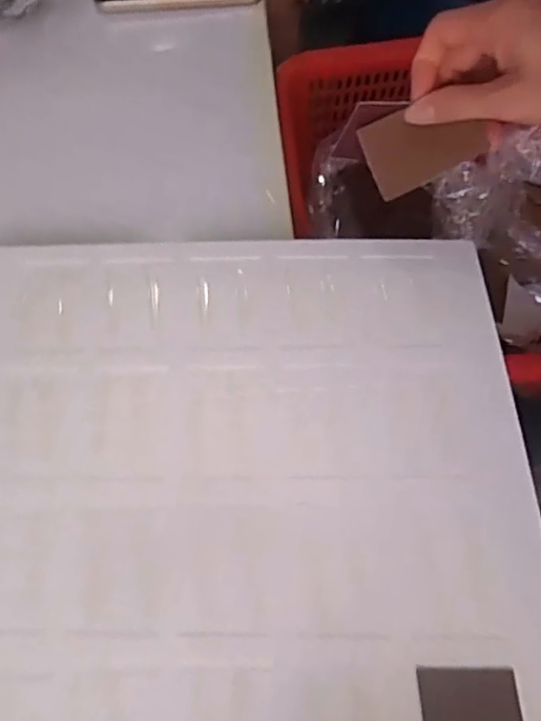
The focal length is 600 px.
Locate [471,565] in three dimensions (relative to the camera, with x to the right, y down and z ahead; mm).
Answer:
(105, 108, 336)

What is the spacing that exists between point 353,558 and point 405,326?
0.489ft

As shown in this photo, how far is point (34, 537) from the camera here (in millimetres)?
335

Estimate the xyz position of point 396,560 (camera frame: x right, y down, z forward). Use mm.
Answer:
(67, 108, 338)

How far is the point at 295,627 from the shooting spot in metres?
0.323

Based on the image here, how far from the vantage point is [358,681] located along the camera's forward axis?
0.314m

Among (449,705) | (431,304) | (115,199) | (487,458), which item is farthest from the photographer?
(115,199)

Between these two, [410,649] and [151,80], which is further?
[151,80]

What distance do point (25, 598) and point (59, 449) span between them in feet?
0.275

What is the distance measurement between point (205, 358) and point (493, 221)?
1.161 feet

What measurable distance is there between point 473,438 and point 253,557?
145mm

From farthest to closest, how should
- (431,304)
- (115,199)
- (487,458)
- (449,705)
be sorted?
(115,199) → (431,304) → (487,458) → (449,705)

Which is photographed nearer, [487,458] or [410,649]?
[410,649]

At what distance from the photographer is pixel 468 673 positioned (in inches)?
12.56

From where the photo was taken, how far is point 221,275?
40.4 cm

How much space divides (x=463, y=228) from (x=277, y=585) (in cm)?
41.1

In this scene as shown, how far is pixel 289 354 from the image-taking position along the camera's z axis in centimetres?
38.6

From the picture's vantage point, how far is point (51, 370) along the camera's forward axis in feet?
1.222

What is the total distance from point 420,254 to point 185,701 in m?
0.310

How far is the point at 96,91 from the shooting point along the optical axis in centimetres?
51.4

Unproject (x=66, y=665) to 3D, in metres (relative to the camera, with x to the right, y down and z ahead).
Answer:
(-0.107, 0.159, 0.309)

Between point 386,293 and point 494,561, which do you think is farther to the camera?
point 386,293

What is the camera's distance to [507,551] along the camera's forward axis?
336mm
